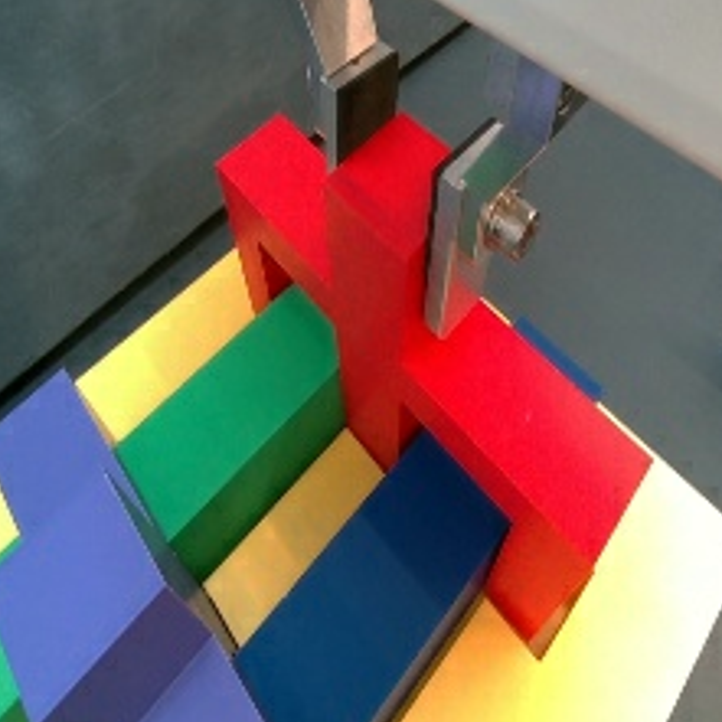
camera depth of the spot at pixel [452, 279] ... 11.7 cm
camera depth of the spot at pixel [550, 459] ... 13.1 cm
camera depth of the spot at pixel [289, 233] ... 16.9 cm
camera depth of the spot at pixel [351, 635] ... 14.5 cm
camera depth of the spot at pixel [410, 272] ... 11.9 cm
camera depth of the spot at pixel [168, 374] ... 22.7 cm
